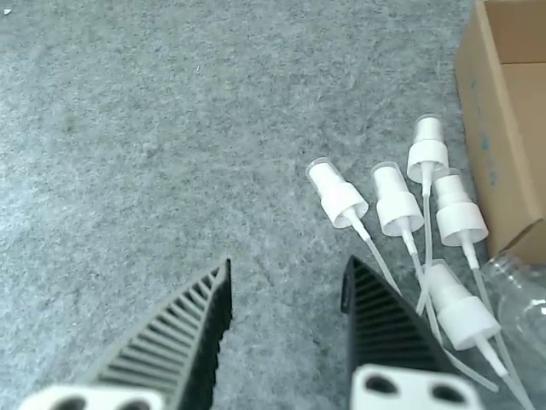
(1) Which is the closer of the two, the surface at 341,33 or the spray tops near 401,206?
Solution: The spray tops near 401,206
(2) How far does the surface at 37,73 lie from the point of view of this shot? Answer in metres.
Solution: 0.296 m
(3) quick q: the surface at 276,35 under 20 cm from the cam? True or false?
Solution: False
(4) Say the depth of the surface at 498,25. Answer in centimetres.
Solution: 22.4 cm
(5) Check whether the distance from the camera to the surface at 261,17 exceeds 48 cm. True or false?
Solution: False
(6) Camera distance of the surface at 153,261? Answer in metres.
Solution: 0.217 m
